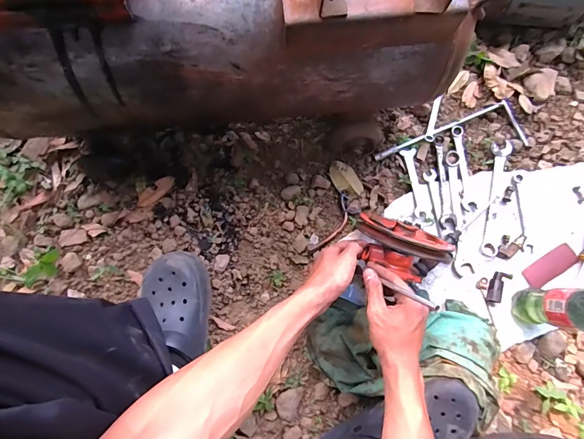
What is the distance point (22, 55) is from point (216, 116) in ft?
0.756

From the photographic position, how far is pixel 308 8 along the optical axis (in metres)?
0.404

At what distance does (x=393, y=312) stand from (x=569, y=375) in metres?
0.412

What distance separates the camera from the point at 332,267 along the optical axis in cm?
48.6

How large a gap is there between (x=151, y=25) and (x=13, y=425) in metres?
0.397

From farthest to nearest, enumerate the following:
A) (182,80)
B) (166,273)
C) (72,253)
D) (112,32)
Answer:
(72,253) > (166,273) > (182,80) > (112,32)

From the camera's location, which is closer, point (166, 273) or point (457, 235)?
point (166, 273)

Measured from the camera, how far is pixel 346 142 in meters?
0.650

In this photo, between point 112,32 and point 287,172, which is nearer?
point 112,32

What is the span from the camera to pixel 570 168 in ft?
2.198

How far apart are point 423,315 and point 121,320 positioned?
36.2 centimetres

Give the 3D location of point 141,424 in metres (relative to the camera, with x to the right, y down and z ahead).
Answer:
(-0.121, 0.165, 0.291)

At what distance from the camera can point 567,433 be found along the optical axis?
588 millimetres

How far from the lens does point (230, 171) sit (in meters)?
0.672

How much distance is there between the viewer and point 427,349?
563 millimetres

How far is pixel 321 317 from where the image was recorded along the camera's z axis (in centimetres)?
60.0

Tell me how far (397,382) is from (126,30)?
0.502 metres

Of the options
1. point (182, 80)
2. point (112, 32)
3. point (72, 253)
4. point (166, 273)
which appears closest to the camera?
point (112, 32)

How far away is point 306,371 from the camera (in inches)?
23.94

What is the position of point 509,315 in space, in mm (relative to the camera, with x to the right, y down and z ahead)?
(372, 166, 622)

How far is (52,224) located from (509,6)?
0.901 m

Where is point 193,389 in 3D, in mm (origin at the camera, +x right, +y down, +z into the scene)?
(-89, 153, 324)
